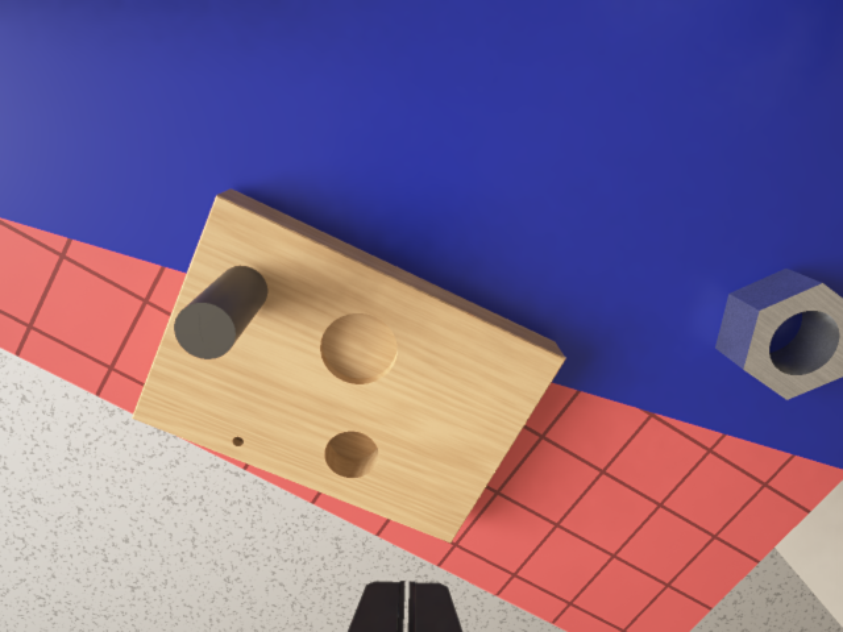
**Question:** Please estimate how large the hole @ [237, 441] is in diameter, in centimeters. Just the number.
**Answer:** 0.4

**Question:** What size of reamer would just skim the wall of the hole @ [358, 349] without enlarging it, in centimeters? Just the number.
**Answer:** 2.7

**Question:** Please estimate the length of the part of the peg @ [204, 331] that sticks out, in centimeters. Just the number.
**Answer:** 4.0

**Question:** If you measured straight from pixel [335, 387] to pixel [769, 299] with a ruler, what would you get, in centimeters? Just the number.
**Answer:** 15.6

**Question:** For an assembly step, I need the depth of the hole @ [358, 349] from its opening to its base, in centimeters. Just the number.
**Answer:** 0.5

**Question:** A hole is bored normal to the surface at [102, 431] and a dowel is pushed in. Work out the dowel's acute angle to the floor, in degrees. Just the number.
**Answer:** 90

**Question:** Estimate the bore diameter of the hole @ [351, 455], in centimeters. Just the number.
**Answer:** 2.0

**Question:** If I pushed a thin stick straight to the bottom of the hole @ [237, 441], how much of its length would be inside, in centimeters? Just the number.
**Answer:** 0.4

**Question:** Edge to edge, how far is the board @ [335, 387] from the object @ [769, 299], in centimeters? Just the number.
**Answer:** 6.3

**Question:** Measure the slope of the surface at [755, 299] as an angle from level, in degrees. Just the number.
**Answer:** 90

